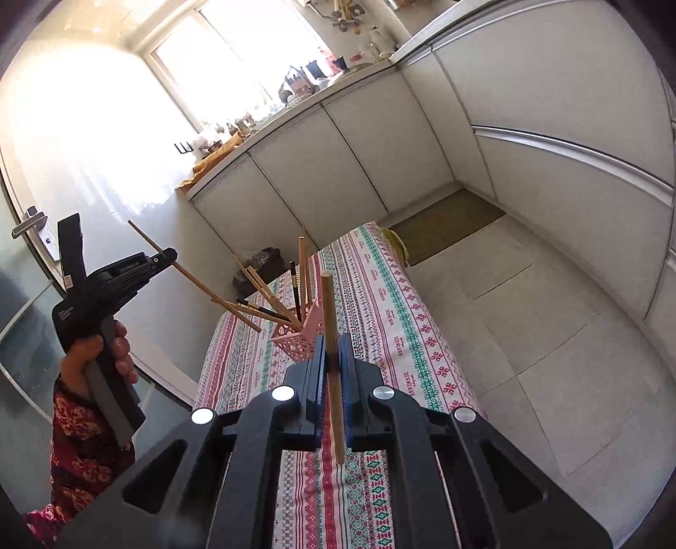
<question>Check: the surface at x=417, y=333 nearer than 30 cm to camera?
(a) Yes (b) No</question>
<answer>b</answer>
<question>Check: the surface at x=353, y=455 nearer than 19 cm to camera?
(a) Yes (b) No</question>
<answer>b</answer>
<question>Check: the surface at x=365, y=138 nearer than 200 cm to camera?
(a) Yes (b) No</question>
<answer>a</answer>
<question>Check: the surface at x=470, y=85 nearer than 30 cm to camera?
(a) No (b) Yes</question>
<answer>a</answer>
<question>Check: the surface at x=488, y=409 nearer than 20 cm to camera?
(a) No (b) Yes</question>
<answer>a</answer>
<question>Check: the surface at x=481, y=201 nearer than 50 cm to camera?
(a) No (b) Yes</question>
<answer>a</answer>
